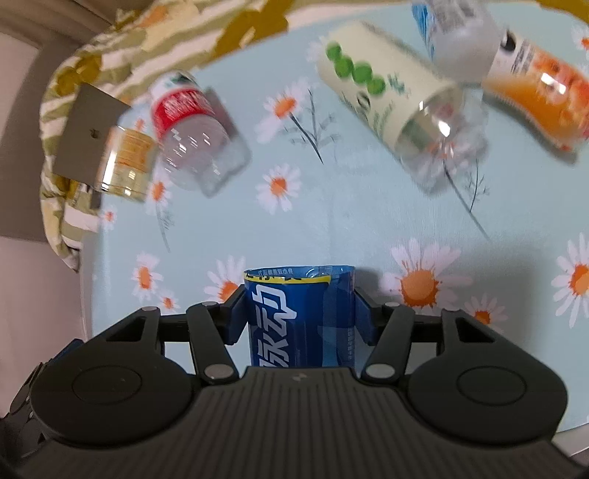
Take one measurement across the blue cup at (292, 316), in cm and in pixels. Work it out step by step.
True span ≈ 4.9 cm
Endpoints: (246, 317), (354, 316)
Apparent span = √((354 - 246)² + (317 - 316)²) = 108 px
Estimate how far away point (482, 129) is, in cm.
15.6
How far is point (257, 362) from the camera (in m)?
0.12
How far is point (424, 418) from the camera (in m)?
0.04
